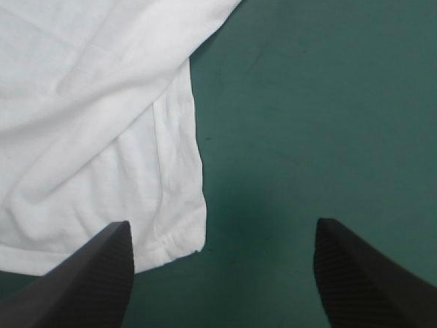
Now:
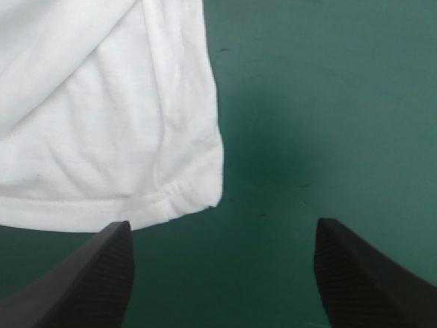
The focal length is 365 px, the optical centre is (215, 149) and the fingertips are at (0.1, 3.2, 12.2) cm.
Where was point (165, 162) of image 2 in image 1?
[162, 218]
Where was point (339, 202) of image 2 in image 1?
[292, 252]
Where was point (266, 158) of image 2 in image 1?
[238, 216]
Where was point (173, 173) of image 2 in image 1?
[169, 226]
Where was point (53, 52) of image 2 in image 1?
[86, 138]
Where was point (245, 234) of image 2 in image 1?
[222, 277]
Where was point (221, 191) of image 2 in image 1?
[204, 240]
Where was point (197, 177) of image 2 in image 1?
[186, 229]
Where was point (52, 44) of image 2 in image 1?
[86, 133]
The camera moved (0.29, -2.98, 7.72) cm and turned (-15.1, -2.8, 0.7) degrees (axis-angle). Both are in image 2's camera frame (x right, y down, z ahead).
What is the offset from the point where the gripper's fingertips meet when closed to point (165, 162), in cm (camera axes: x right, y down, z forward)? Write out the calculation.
In image 1: (162, 218)
Lens distortion: small
Without the rotation = (162, 218) rotated by (15.1, 2.8, -0.7) degrees = (181, 121)
Shift in y = 121 − 162 = -41 px
Pixels from centre = 121 − 149 = -28 px
Depth = (focal length × move down − pixels from centre × move ahead) / shift = (365 × (-2.98) − (-28) × 7.72) / (-41) = (-1087.7 − (-216.16)) / (-41) = -871.54 / (-41) = 21.3 cm
Right of the camera = (x − centre x) × depth / focal length = (165 − 215) × 21.3 / 365 = -2.9 cm
Down from the camera = (y − centre y) × depth / focal length = (162 − 149) × 21.3 / 365 = 0.8 cm
Offset = (right, down, depth) − fingertips = (-2.9, 0.8, 21.3) − (0.1, 3.2, 12.2) = (-3.0, -2.4, 9.1) cm
Between the fingers? no
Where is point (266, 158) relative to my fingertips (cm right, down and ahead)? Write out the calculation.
In image 1: (238, 216)
Lens distortion: small
Without the rotation = (238, 216) rotated by (15.1, 2.8, -0.7) degrees = (256, 119)
Shift in y = 119 − 158 = -39 px
Pixels from centre = 119 − 149 = -30 px
Depth = (focal length × move down − pixels from centre × move ahead) / shift = (365 × (-2.98) − (-30) × 7.72) / (-39) = (-1087.7 − (-231.6)) / (-39) = -856.1 / (-39) = 22.0 cm
Right of the camera = (x − centre x) × depth / focal length = (266 − 215) × 22.0 / 365 = 3.1 cm
Down from the camera = (y − centre y) × depth / focal length = (158 − 149) × 22.0 / 365 = 0.5 cm
Offset = (right, down, depth) − fingertips = (3.1, 0.5, 22.0) − (0.1, 3.2, 12.2) = (3.0, -2.7, 9.8) cm
Between the fingers? no
